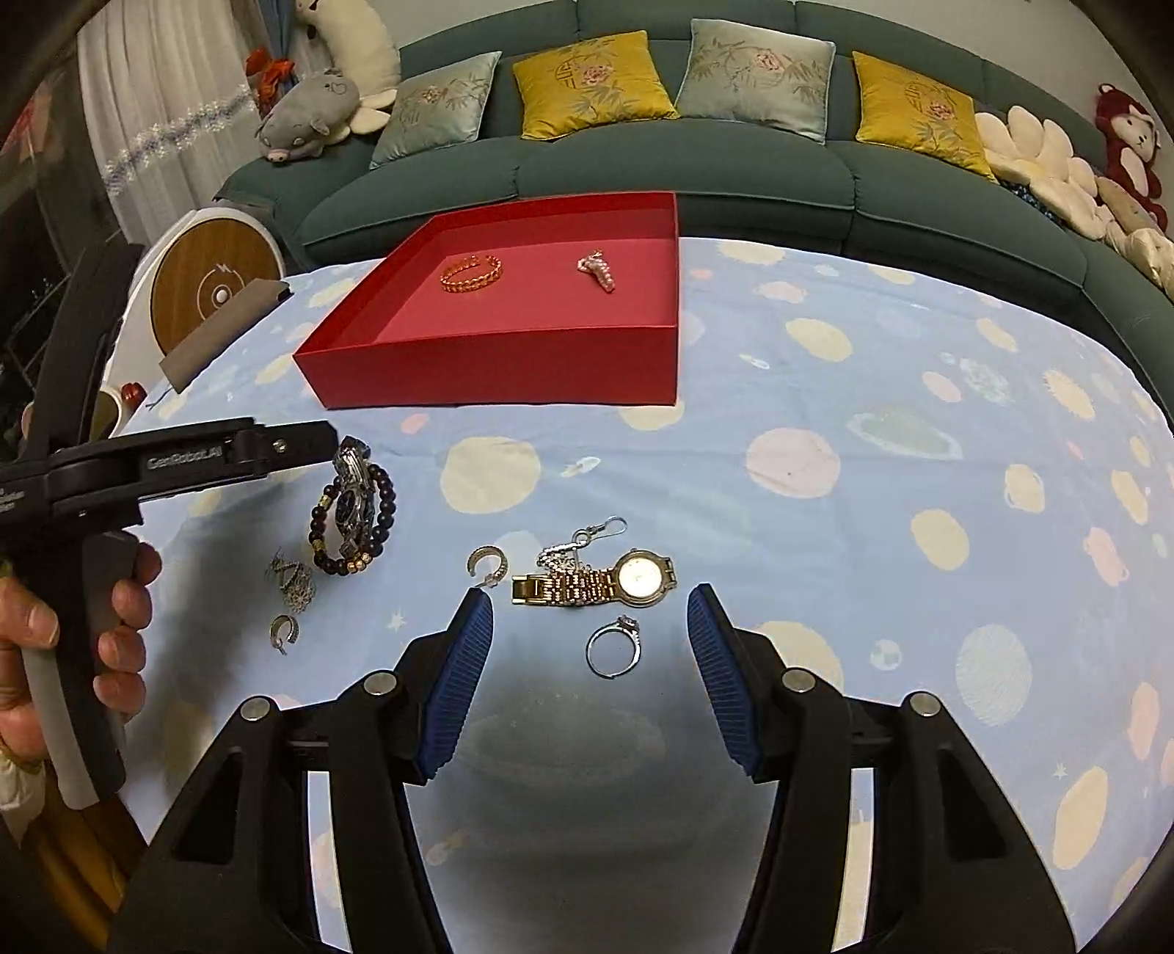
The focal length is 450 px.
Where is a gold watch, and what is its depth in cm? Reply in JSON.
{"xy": [642, 577], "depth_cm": 17.2}
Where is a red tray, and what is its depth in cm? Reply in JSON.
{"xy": [544, 336], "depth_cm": 20.9}
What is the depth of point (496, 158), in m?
0.85
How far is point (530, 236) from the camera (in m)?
0.39
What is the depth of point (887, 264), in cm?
73.2
